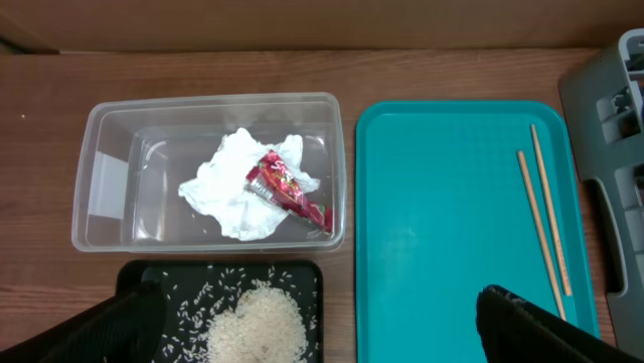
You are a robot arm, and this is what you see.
how far forward along the gripper's pointing direction is the teal tray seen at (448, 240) relative to the finger tips
Round it. Answer in a sentence. The teal tray lies ahead of the gripper tips, along the gripper axis, by 30 cm.
Would you need to slide right to line up with the red wrapper? (Y/N) N
How far to the side of the end effector does the teal tray lie? Round it. Answer in a sentence. Laterally, the teal tray lies away from the gripper tips by 17 cm to the right.
remaining gripper advance to the red wrapper? Round it. Answer in a sentence. Only counting the approach direction, the red wrapper is forward of the fingertip plane by 31 cm.
